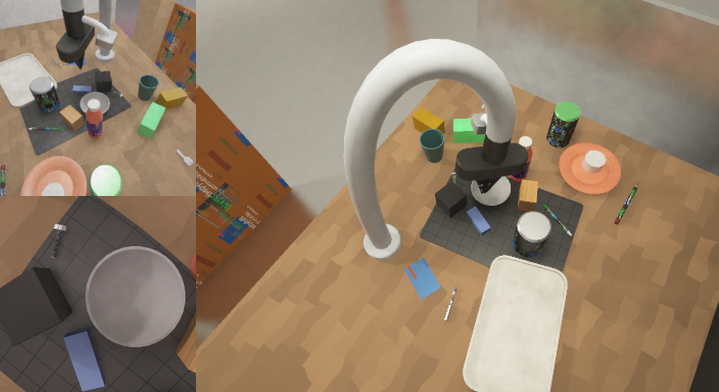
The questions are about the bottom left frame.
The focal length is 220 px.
depth of the block near column 85, row 359 relative to the cube near column 29, row 304, how much more
Answer: I'd say 1.6 inches.
What is the Euclidean distance between the surface at column 106, row 358 and the bowl near column 135, row 296?
Answer: 3.2 inches
How far away from the viewer does the bolt near column 57, row 238 sit?
Answer: Roughly 9.3 inches.
